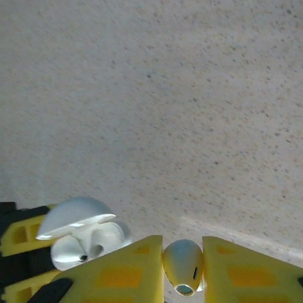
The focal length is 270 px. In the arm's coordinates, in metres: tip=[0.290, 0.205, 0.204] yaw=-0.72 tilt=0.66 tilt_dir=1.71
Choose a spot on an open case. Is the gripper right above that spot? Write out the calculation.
Open case: pixel (85, 239)
Spot straight below the gripper: (183, 249)
Offset right in the image ≈ -0.083 m
Offset up in the image ≈ -0.022 m, ignoring height (the point only appears above the landing spot because of the viewpoint)
Image right, in the arm's axes = (cos(yaw), sin(yaw)) = (cos(-0.72), sin(-0.72)) = (0.752, -0.659)
Image up, in the arm's axes = (-sin(yaw), cos(yaw)) = (0.659, 0.752)
Move = offset right * image right + offset up * image up = -0.083 * (0.752, -0.659) + (-0.022) * (0.659, 0.752) = (-0.077, 0.038) m
New position = tip + move = (0.290, 0.205) + (-0.077, 0.038) = (0.213, 0.243) m
Length of the move = sqrt((-0.077)^2 + 0.038^2) = 0.086 m
Lined up (within 0.02 m)? 0.086 >= 0.02, so no
